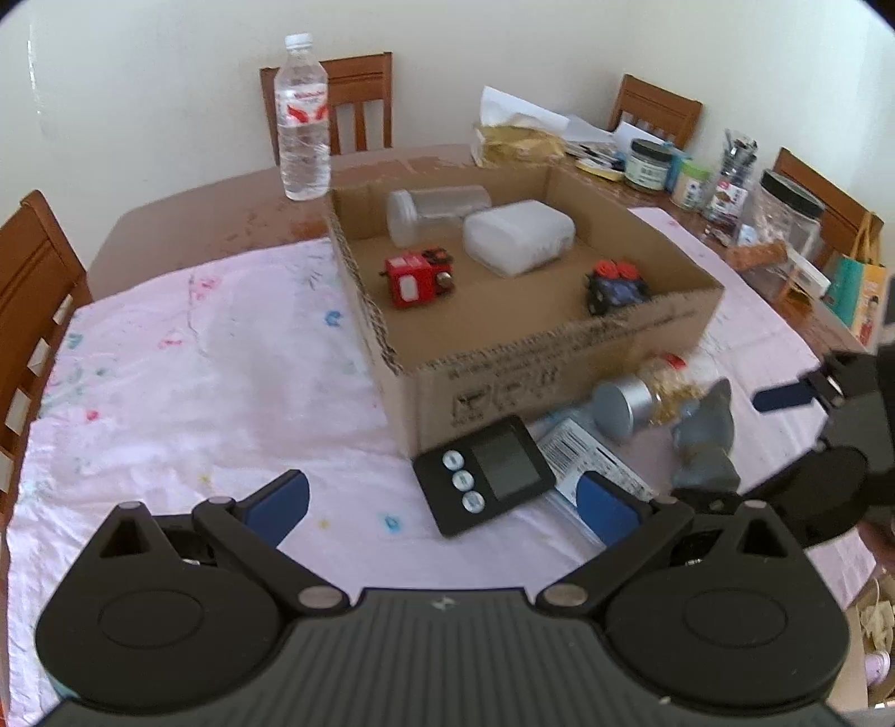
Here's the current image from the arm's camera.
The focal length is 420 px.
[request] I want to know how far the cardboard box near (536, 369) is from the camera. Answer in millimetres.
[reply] Around 220mm.
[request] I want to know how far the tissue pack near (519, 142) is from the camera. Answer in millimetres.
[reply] Around 534mm.
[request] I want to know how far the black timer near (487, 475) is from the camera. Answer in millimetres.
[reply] Around 221mm.
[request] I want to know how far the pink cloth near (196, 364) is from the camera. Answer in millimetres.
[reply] Around 280mm.
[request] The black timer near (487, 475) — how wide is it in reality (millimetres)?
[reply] About 68mm, judging by the image.
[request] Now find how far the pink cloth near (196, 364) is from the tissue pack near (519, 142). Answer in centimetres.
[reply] Best guess: 51.5cm.
